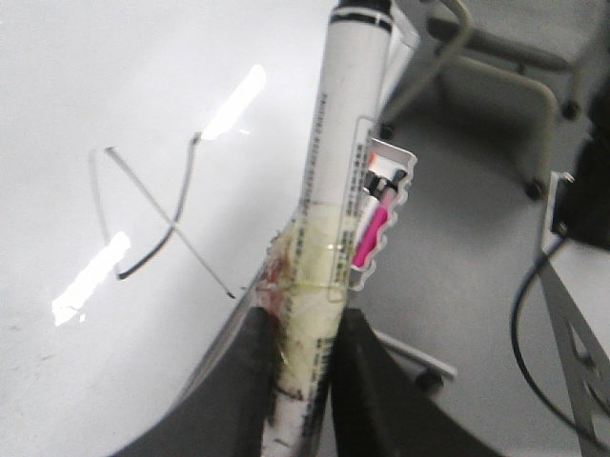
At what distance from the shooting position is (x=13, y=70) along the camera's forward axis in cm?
24.5

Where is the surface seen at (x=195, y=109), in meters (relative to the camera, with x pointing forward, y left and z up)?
(0.308, 0.072, 0.066)

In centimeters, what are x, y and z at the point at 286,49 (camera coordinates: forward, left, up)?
(37.0, 1.5, 12.6)

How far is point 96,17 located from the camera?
278 mm

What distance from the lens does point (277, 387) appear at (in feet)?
0.344

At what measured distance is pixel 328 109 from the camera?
10.7 cm

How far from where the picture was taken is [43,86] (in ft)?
0.828

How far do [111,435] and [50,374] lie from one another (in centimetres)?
4.4

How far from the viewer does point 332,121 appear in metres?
0.107

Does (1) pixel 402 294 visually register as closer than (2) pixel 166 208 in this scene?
No

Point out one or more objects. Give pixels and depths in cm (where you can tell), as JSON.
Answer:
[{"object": "black cable", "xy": [516, 329]}, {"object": "white marker", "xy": [342, 172], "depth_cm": 10.7}, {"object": "whiteboard", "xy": [114, 86], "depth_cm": 27.7}, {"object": "chair", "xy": [508, 80]}]

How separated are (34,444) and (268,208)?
185 millimetres

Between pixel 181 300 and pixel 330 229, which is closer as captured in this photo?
pixel 330 229

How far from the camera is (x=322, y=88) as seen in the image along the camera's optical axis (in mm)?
109

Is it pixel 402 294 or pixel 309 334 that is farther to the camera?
pixel 402 294

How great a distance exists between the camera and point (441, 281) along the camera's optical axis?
129.5 cm

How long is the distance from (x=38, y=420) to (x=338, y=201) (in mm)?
203

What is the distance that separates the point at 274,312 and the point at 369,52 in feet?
0.210
